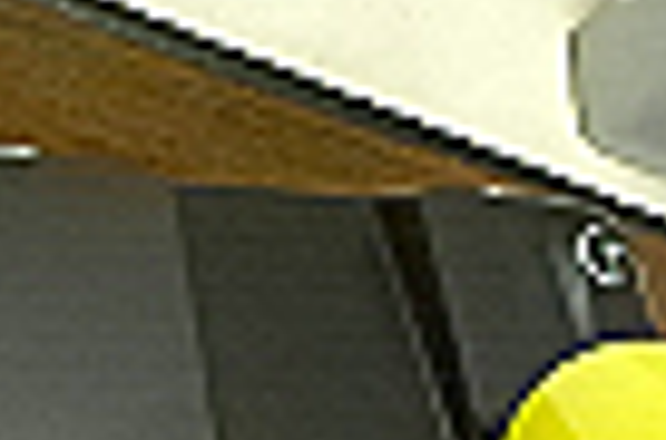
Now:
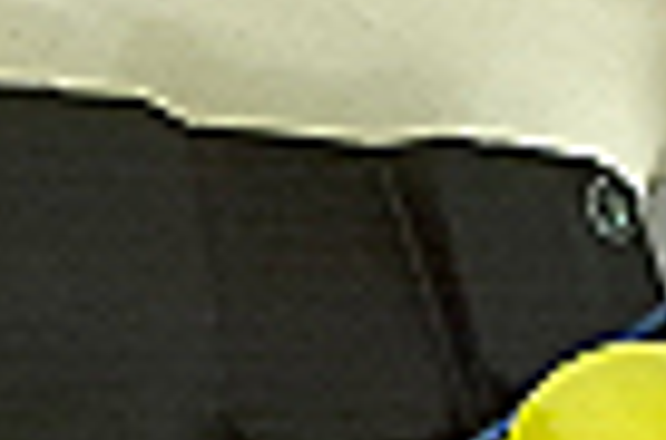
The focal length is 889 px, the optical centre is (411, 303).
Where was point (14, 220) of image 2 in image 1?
out of view
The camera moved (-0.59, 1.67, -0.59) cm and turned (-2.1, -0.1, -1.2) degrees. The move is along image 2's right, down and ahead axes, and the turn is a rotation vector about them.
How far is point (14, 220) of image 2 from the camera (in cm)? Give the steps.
Match in image 1: out of view, so can't triangulate
Depth by eye ~ 46.3 cm
